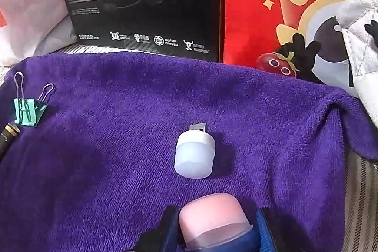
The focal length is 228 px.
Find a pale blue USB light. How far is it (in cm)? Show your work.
Location: (195, 155)
Edge pixels: (175, 149), (215, 152)
Apparent size = √((215 - 175)² + (152 - 149)²) = 40 px
True size ≈ 2.3 cm
Depth = focal length · true size / apparent size = 228 · 2.3 / 40 = 13.1 cm
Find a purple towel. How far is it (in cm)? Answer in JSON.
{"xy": [95, 170], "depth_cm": 14.0}
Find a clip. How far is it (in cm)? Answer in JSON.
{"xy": [29, 112], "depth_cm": 15.8}
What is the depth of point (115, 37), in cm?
21.8
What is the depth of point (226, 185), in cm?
13.5
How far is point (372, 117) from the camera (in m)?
0.087
